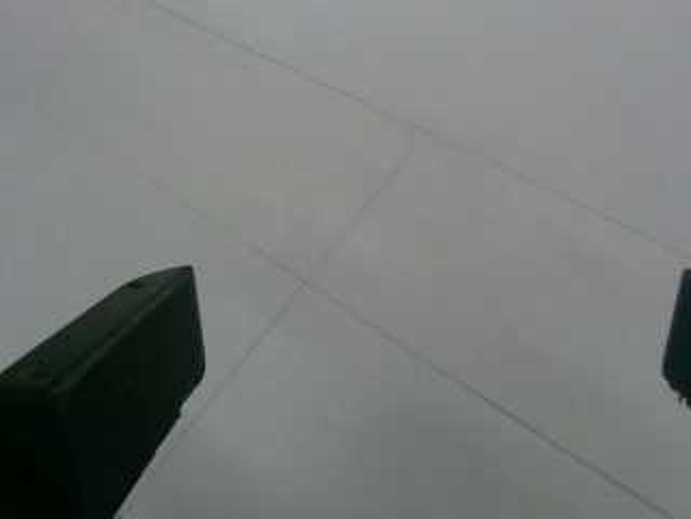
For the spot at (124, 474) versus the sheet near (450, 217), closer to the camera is the spot at (124, 474).
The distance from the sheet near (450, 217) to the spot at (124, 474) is 16 cm.
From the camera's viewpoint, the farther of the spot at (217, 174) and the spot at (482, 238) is the spot at (217, 174).
